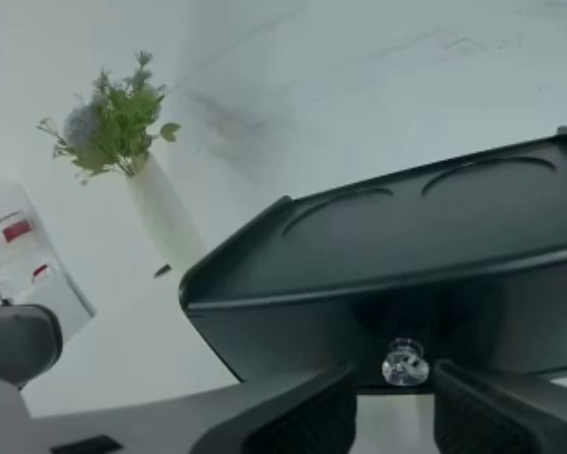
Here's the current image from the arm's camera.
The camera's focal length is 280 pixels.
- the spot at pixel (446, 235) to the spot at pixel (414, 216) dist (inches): 0.9
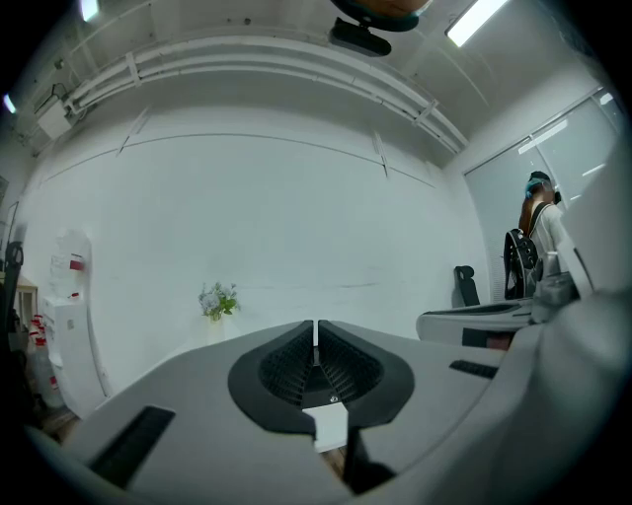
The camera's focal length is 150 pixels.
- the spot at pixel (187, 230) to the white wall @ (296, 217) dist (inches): 23.2
